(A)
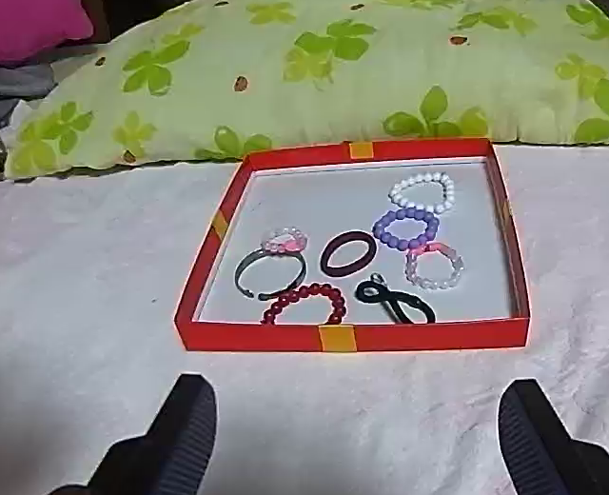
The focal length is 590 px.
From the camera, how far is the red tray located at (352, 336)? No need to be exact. 42cm
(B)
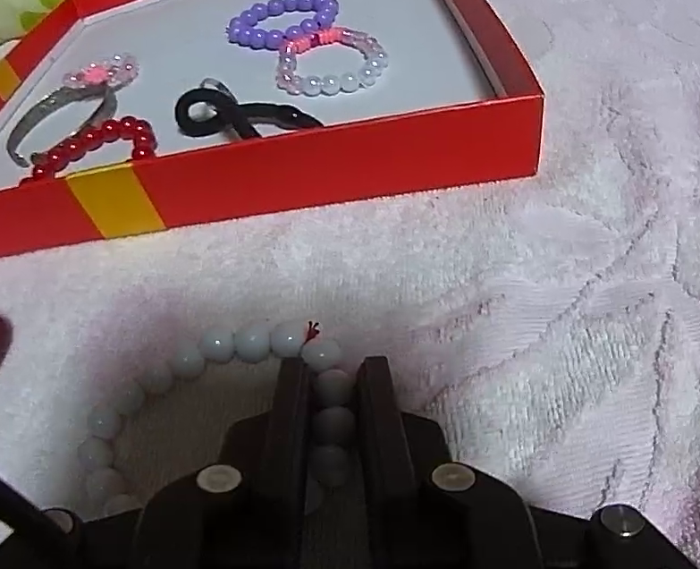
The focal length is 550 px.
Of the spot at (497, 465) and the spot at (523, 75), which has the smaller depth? the spot at (497, 465)
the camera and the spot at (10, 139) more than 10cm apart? yep
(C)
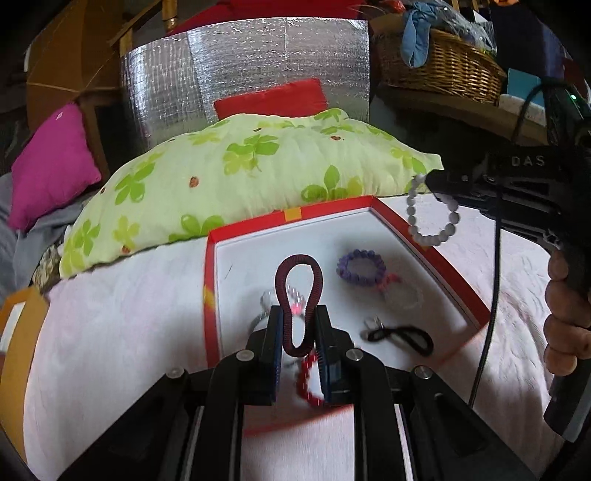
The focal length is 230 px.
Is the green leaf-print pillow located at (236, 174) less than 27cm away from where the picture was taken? nope
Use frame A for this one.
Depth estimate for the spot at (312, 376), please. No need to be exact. 42cm
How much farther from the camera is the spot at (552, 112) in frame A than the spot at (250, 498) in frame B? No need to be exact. 52cm
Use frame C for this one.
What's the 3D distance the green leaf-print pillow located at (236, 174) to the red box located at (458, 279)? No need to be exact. 34cm
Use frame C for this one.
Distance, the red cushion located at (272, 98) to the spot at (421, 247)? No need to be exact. 75cm
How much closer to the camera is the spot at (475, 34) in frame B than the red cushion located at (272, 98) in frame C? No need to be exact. 47cm
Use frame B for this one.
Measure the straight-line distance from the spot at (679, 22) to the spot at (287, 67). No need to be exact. 22cm
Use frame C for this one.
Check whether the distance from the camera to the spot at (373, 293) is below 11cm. nope
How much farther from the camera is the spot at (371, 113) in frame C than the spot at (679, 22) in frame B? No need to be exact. 57cm
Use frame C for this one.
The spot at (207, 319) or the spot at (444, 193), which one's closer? the spot at (444, 193)
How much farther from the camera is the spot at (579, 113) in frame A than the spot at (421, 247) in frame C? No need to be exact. 33cm
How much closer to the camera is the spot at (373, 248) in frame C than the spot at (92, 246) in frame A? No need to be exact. 31cm
